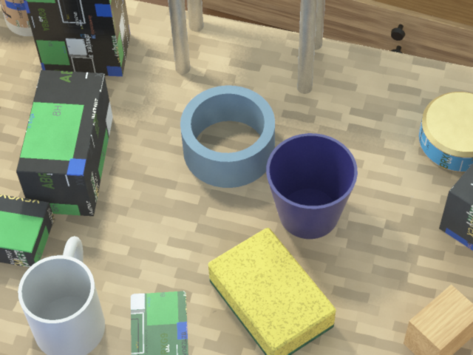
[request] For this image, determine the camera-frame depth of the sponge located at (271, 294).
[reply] 1004 millimetres
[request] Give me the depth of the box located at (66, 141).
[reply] 1056 millimetres
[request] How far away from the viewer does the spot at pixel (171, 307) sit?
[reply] 1037 millimetres
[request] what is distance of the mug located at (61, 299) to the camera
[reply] 1041 millimetres
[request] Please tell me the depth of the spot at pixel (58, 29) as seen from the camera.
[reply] 1140 millimetres
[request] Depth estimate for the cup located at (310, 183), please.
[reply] 1100 millimetres
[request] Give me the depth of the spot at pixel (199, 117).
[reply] 1131 millimetres
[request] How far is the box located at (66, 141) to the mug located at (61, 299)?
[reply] 155 millimetres
